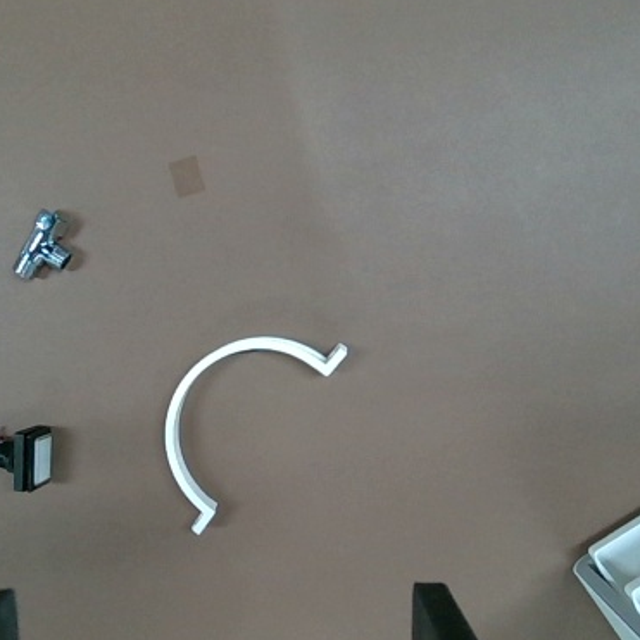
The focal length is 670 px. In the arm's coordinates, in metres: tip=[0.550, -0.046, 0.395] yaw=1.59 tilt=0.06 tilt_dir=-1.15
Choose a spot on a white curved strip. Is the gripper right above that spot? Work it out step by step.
White curved strip: at (295, 349)
Spot straight below the gripper: (273, 368)
Gap right in the image ≈ 0.018 m
Gap up in the image ≈ 0.019 m
Image right, in the arm's axes = (cos(yaw), sin(yaw)) = (cos(1.59), sin(1.59)) = (-0.019, 1.000)
Image up, in the arm's axes = (-sin(yaw), cos(yaw)) = (-1.000, -0.019)
Move = gap right · image right + gap up · image up = 0.018 · (-0.019, 1.000) + 0.019 · (-1.000, -0.019) = (-0.019, 0.018) m
Target = tip + move = (0.550, -0.046) + (-0.019, 0.018) = (0.531, -0.028) m
Length of the move = √((-0.019)² + 0.018²) = 0.026 m
Lined up (within 0.02 m)? 0.026 ≥ 0.02, so no
